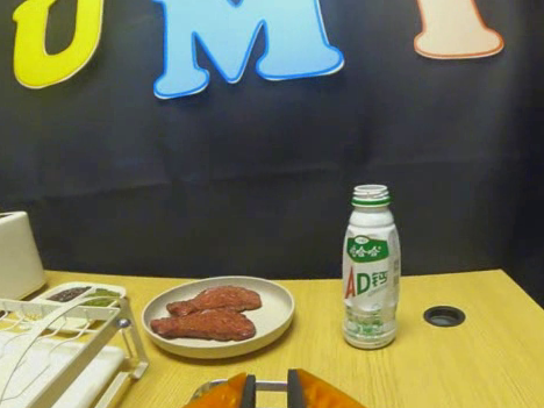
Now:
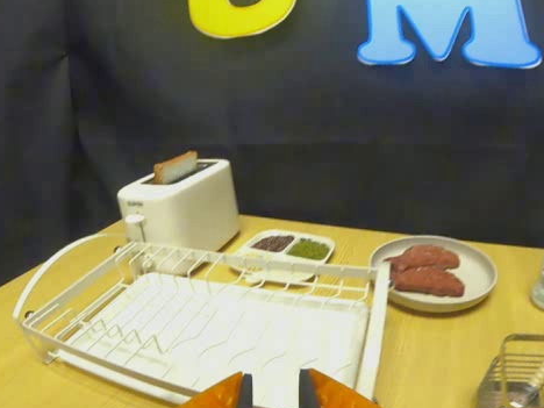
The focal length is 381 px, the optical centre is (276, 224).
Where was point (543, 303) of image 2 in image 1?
[355, 340]
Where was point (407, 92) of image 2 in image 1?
[207, 122]
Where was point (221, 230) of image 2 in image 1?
[22, 283]
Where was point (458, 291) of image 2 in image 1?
[245, 333]
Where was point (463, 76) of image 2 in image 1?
[263, 95]
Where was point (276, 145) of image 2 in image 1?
[84, 196]
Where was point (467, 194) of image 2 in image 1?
[278, 226]
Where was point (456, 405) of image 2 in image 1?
out of view
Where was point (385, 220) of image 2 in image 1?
[194, 265]
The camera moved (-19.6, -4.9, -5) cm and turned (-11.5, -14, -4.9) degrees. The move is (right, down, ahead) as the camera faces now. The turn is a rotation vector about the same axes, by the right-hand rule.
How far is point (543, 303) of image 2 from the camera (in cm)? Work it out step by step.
In image 1: (355, 340)
Lens distortion: too large to triangulate
Depth: about 41.9 cm
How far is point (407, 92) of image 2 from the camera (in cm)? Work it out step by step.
In image 1: (207, 122)
Lens distortion: too large to triangulate
Depth: about 61.7 cm
